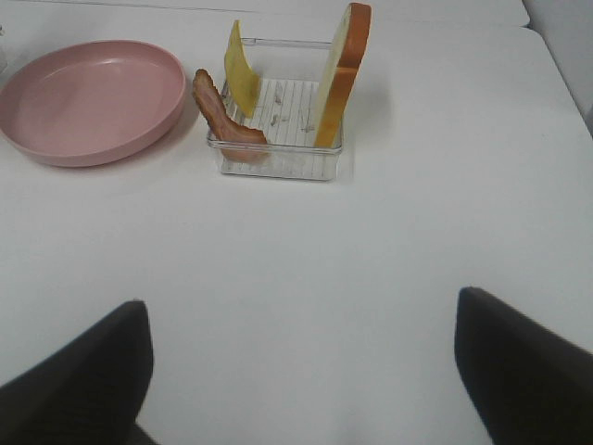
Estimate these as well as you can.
**Question:** Camera-to-spot at pixel 451,251 range, in metres? Roughly is fine.
**Answer:** Roughly 0.43 m from the viewpoint.

**Question:** From where this photo was taken, how far away is the spot at pixel 524,139, in metres? Roughly is fine.
**Answer:** 0.52 m.

**Question:** Let me know the depth of the spot at pixel 251,225. Answer in metres. Roughly is fine.
**Answer:** About 0.44 m.

**Question:** Guess how far the spot at pixel 509,37 is from the lens. Answer in metres. Roughly is fine.
**Answer:** 0.66 m from the camera.

